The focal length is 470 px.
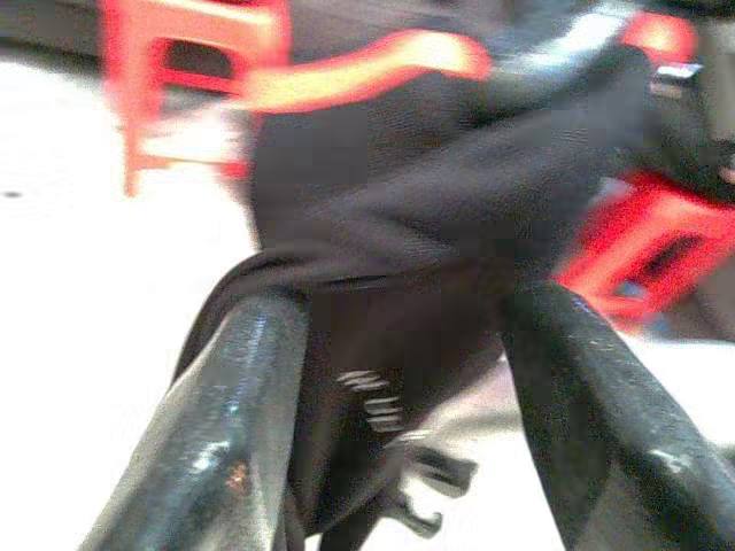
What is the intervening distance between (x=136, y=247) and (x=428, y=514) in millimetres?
751

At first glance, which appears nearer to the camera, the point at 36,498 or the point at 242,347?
the point at 242,347

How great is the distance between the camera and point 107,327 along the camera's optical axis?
33.16 inches

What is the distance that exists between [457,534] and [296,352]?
2.815 ft

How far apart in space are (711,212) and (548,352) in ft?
3.71

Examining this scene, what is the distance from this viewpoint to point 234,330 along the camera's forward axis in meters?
0.07

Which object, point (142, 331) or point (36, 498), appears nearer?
point (36, 498)

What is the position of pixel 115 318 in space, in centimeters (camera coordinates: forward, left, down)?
(85.4, 46.9, 8.1)

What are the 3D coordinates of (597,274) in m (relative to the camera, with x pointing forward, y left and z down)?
(1.116, -0.544, 0.001)

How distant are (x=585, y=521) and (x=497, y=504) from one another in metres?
0.89

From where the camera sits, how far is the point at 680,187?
953mm

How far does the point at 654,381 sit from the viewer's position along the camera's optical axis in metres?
0.06

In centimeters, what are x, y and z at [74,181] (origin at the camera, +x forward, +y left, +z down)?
(96.5, 61.6, -19.2)

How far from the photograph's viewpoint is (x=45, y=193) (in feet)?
3.06

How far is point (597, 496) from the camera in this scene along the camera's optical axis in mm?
62

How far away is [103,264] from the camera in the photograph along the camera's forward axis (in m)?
0.90

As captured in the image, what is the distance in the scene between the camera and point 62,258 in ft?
2.89

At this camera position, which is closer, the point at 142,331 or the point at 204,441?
the point at 204,441

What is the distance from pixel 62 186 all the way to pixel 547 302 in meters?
1.11

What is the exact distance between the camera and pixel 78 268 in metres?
0.88

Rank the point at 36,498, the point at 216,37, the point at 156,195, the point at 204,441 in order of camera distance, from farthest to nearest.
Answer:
the point at 156,195, the point at 216,37, the point at 36,498, the point at 204,441

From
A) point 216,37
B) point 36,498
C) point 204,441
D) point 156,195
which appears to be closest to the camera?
point 204,441
